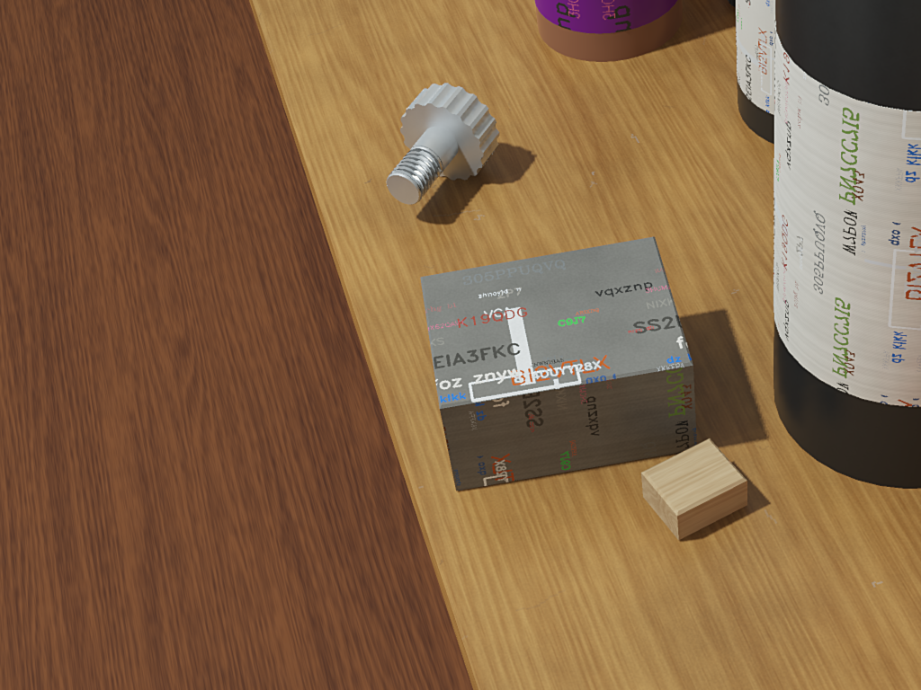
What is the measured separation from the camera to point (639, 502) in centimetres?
56.9

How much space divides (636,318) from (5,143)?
5.587 ft

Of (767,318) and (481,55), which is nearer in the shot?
(767,318)

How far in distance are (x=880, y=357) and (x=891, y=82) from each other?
4.06 inches

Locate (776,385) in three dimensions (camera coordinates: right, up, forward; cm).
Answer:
(10.8, -1.4, 58.3)

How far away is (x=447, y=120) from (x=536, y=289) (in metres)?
0.12

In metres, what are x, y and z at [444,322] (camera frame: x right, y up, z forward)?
(-0.005, 0.008, 0.579)

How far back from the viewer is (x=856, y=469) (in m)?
0.56

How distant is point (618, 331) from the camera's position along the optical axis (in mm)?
566

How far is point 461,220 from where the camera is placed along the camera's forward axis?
2.234ft

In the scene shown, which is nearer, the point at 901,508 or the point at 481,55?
the point at 901,508

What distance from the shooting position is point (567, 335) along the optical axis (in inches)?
22.34

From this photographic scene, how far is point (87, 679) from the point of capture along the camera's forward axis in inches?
60.81

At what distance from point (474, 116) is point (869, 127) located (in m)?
0.24

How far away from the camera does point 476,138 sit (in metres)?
0.68

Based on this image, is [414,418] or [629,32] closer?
[414,418]

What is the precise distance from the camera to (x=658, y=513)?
562 mm
